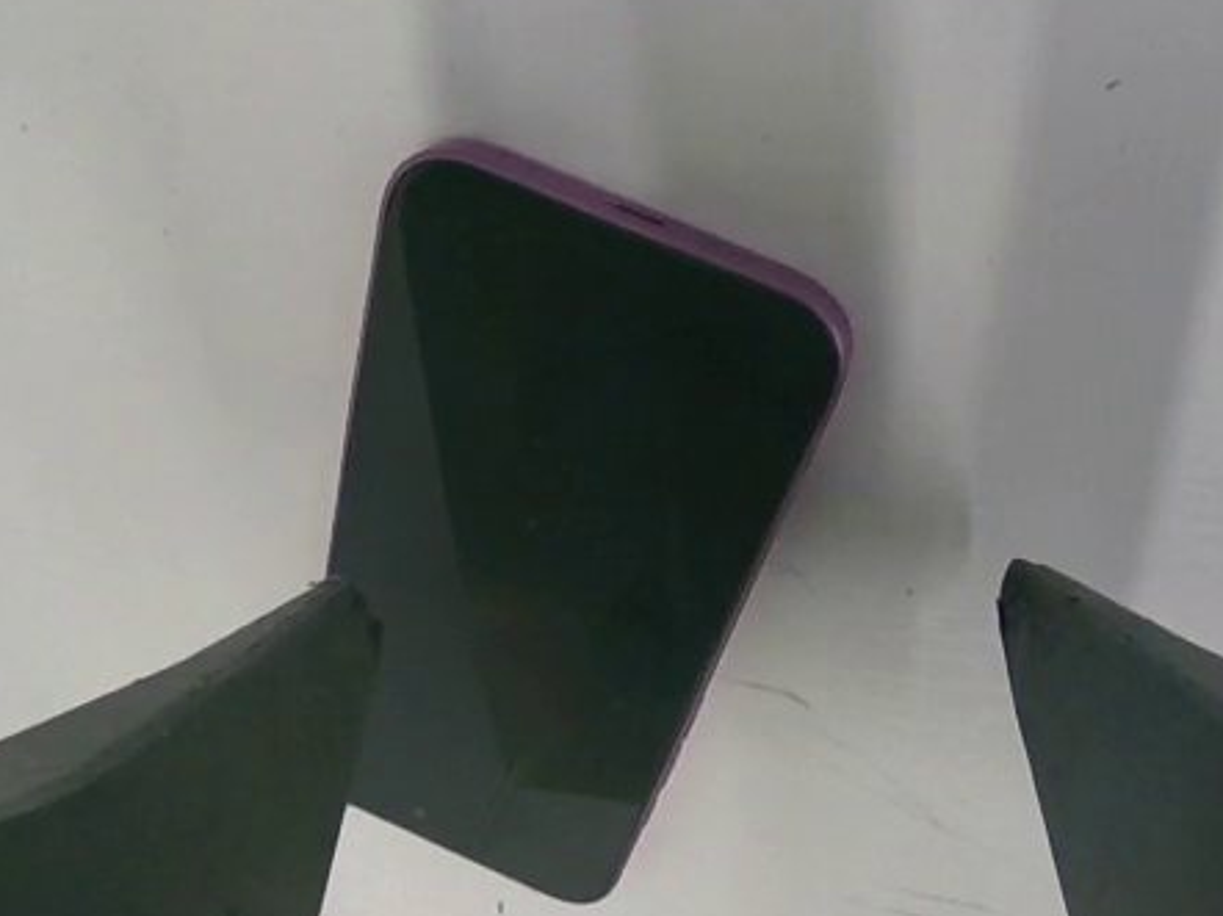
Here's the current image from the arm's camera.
Give me the width of the phone, please.
That'd be about 0.071 m.

